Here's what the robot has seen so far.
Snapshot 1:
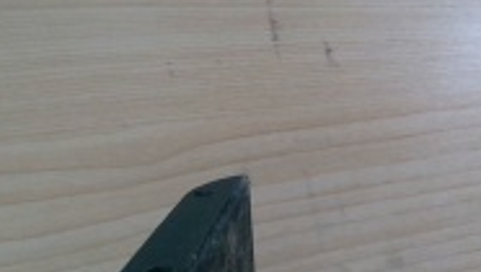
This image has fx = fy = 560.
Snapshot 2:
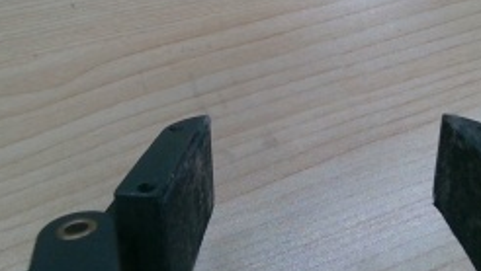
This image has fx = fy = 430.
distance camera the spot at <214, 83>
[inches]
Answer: 6.8 in
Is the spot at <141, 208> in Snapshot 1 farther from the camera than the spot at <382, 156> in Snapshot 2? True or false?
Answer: True
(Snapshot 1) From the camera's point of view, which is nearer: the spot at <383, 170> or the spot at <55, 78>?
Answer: The spot at <383, 170>
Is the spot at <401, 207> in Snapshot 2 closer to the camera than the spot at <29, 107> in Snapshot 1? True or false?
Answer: True
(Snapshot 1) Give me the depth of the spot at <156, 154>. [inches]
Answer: 7.9 in
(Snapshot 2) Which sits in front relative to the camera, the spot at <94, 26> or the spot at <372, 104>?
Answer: The spot at <372, 104>
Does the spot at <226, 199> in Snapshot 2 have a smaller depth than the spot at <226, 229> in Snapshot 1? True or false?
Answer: False
